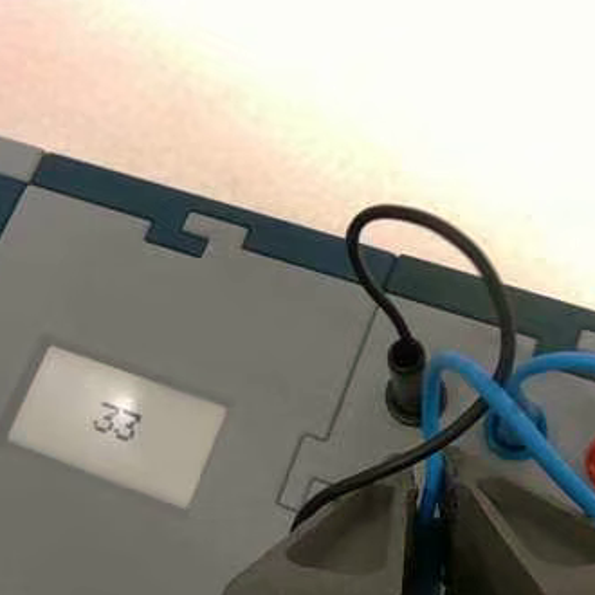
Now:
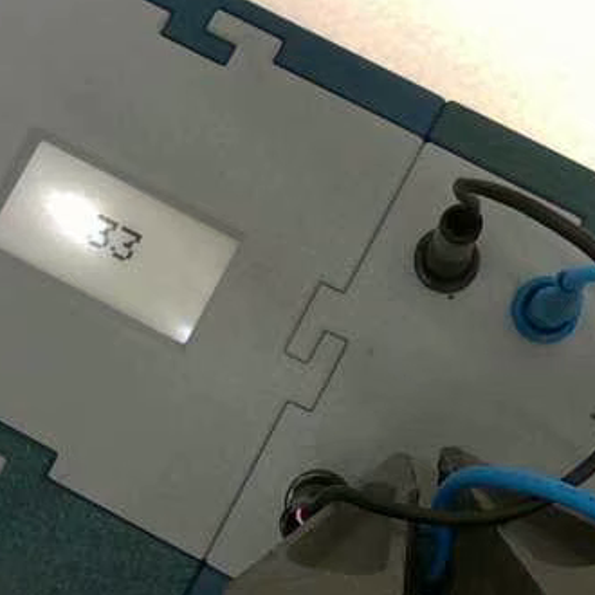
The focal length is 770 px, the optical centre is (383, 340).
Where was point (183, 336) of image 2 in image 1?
[184, 502]
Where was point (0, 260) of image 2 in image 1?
[20, 455]
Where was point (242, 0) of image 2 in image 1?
[211, 201]
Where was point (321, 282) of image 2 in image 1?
[305, 433]
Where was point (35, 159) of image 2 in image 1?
[45, 362]
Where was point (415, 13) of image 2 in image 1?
[386, 186]
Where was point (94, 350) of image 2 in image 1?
[105, 527]
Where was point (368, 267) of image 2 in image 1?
[345, 414]
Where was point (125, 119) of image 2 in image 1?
[119, 317]
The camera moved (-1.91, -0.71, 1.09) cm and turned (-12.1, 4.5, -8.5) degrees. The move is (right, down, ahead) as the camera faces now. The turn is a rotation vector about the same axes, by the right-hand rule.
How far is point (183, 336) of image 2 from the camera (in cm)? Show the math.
Match in image 1: (184, 502)
Lens distortion: small
Without the rotation = (184, 502) rotated by (12.1, -4.5, 8.5) degrees = (112, 304)
Disparity in x = 112 − 183 = -71 px
Pixels from centre = 112 − 383 = -271 px
Depth = (focal length × move right − pixels from centre × move ahead) ÷ disparity = (770 × (-1.91) − (-271) × 1.09) ÷ (-71) = (-1470.7 − (-295.39)) ÷ (-71) = -1175.31 ÷ (-71) = 16.6 cm
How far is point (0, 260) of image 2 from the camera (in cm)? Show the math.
Match in image 1: (20, 455)
Lens distortion: small
Without the rotation = (20, 455) rotated by (12.1, -4.5, 8.5) degrees = (-58, 232)
Disparity in x = -58 − 0 = -58 px
Pixels from centre = -58 − 383 = -441 px
Depth = (focal length × move right − pixels from centre × move ahead) ÷ disparity = (770 × (-1.91) − (-441) × 1.09) ÷ (-58) = (-1470.7 − (-480.69)) ÷ (-58) = -990.01 ÷ (-58) = 17.1 cm
